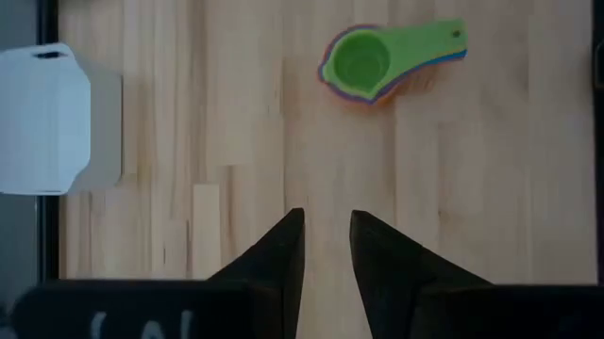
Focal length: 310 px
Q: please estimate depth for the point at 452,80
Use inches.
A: 13.6 in
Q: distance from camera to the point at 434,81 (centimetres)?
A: 35.0 cm
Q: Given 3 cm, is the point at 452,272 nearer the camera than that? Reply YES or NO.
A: NO
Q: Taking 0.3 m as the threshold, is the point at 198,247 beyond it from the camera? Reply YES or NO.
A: YES
